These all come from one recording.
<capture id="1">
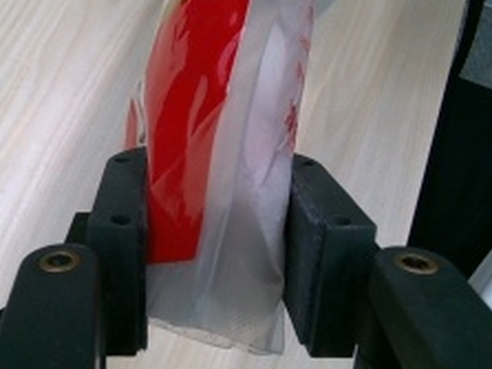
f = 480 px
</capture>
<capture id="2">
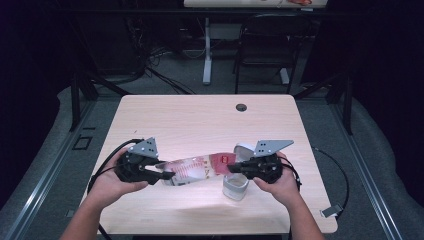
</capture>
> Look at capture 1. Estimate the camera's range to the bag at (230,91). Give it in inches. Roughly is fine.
4 inches.
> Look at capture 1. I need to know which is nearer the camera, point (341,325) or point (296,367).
Point (341,325).
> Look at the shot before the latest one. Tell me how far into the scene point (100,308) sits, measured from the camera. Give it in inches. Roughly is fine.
3 inches.
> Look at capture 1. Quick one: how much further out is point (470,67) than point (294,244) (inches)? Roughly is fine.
41 inches.
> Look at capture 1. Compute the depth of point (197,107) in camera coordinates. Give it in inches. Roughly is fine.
4 inches.
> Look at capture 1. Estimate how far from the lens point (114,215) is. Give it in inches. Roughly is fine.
3 inches.
